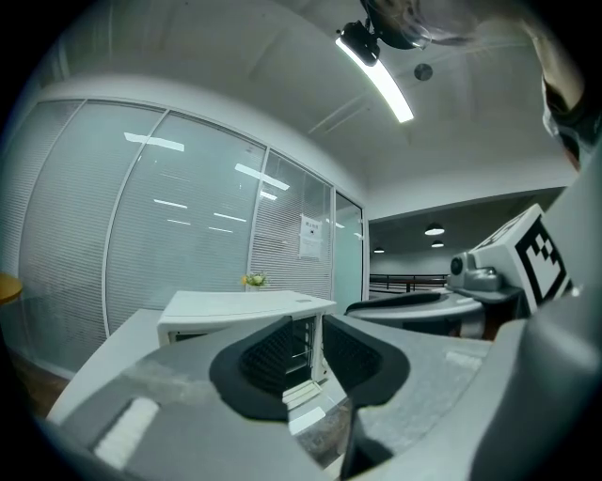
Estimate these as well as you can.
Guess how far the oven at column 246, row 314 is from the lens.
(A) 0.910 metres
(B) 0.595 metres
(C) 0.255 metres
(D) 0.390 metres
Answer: C
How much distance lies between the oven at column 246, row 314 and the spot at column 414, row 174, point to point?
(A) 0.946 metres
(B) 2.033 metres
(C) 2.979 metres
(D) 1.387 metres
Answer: C
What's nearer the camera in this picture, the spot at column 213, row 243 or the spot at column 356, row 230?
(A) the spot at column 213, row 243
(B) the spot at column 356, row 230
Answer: A
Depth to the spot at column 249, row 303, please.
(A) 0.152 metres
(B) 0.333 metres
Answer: B
